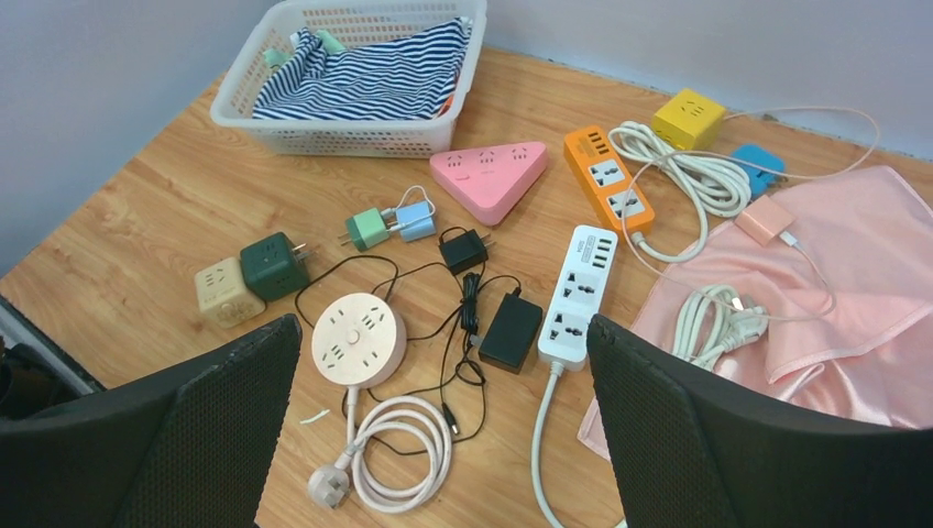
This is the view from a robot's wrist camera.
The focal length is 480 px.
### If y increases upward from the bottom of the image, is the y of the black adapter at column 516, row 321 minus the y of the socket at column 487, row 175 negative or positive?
negative

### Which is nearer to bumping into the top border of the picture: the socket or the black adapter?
the socket

